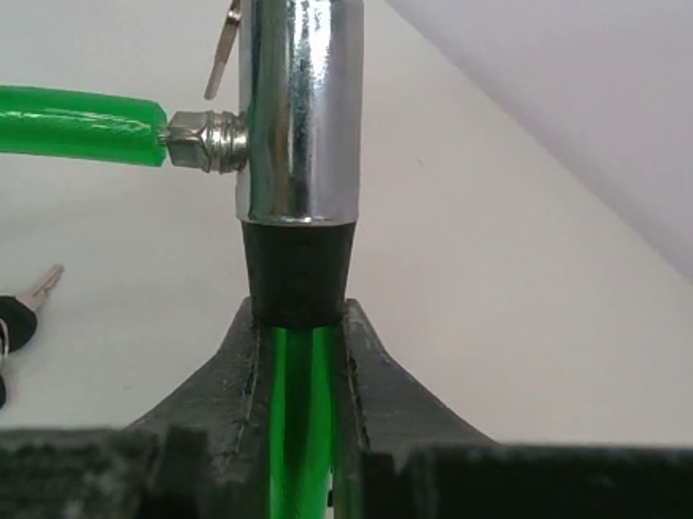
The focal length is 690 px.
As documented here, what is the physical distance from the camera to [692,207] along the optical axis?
0.59 meters

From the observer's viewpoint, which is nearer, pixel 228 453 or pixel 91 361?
pixel 228 453

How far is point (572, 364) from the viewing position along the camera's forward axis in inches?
17.24

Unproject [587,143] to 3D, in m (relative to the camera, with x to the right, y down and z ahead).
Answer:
(0.215, -0.105, 0.623)

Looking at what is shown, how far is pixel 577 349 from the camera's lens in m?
0.45

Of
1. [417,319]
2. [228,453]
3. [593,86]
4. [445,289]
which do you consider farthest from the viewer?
[593,86]

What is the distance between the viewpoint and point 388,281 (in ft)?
1.31

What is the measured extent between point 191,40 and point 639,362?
0.38 m

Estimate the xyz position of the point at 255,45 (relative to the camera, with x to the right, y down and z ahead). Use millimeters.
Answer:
(-15, -36, 112)

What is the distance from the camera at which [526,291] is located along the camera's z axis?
464mm

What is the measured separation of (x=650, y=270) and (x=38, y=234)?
47.6 centimetres

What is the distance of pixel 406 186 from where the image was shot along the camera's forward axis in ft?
1.56

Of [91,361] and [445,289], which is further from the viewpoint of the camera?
[445,289]

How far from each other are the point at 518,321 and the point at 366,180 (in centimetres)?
13.3

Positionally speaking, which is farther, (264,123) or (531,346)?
(531,346)

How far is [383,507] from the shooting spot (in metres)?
0.04

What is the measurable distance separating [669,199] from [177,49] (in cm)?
42.6

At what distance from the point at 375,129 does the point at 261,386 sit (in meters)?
0.43

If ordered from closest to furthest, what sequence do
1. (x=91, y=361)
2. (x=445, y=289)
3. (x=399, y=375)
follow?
(x=399, y=375) < (x=91, y=361) < (x=445, y=289)

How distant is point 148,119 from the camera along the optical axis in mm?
114

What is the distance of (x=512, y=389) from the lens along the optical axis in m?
0.39

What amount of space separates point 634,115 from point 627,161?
0.04m

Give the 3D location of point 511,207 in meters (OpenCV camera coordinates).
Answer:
(0.124, -0.040, 0.528)
